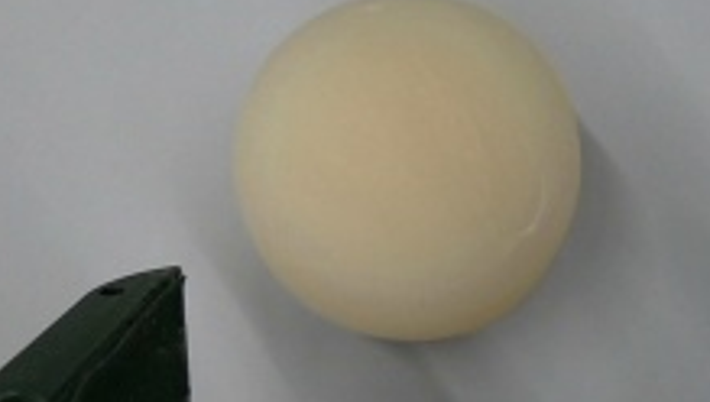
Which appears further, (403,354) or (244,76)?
(244,76)

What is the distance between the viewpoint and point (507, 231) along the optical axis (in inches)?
4.76

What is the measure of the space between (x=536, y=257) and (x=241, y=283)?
65 mm

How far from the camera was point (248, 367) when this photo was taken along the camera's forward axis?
0.488 feet

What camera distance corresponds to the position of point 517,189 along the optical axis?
0.401ft

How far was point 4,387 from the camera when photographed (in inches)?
2.68

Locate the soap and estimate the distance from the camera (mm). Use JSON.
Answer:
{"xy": [410, 166], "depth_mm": 123}

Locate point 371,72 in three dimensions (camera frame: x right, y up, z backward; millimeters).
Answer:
(3, 23, -130)

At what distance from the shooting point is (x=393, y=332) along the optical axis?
4.98 inches

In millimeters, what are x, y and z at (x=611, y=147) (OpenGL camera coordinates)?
(58, 12, -158)

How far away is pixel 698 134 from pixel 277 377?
109mm

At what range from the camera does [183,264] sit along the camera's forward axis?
0.512 ft

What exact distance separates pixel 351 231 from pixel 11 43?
0.105 metres

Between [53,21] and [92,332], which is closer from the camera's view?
[92,332]

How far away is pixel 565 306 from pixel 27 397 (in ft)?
0.370

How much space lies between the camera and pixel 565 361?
14.6cm

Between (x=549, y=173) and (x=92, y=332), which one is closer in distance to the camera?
(x=92, y=332)

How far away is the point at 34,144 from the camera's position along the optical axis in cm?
16.6
